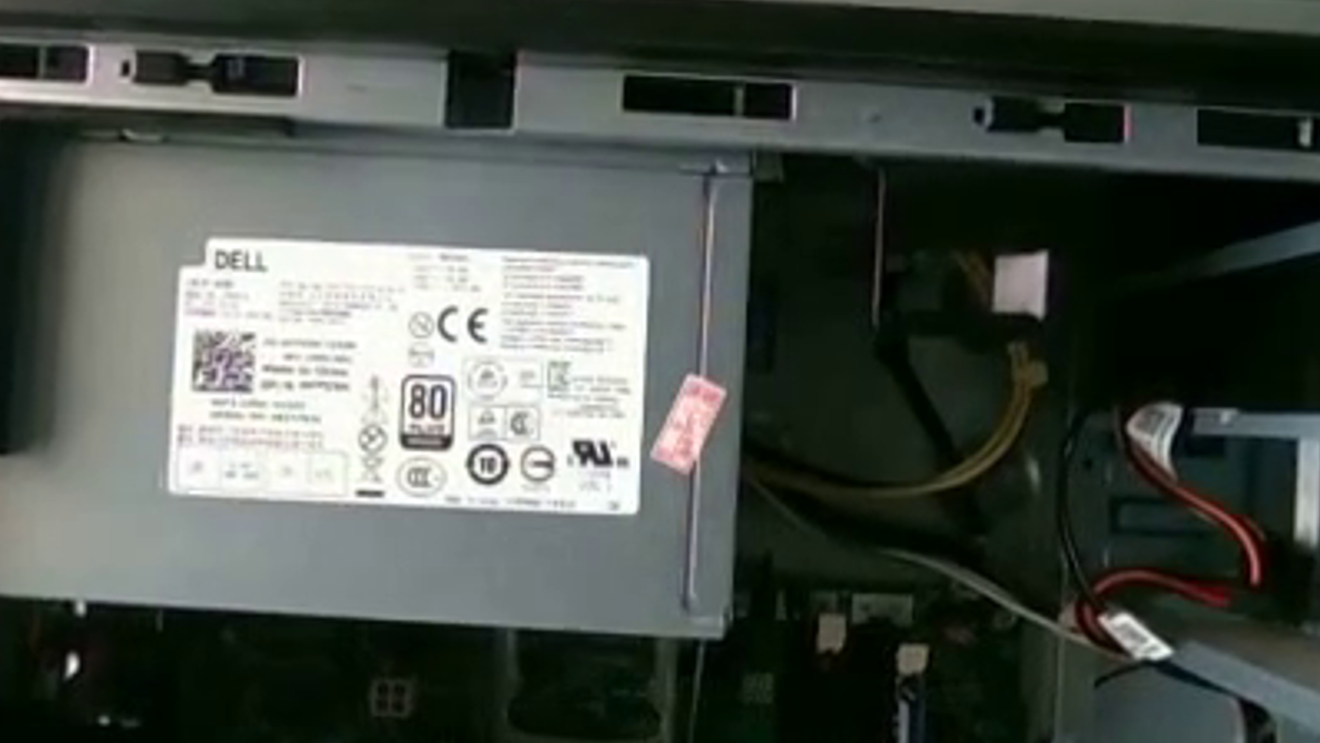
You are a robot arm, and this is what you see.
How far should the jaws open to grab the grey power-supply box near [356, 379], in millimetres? roughly 78 millimetres
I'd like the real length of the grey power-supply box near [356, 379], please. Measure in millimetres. roughly 118 millimetres
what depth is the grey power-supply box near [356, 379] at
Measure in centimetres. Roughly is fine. roughly 22 centimetres
